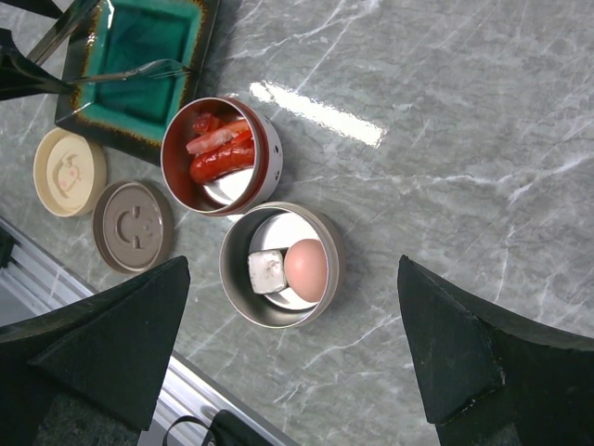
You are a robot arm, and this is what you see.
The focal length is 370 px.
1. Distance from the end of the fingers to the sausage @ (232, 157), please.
Around 23.5 cm, I'd say.
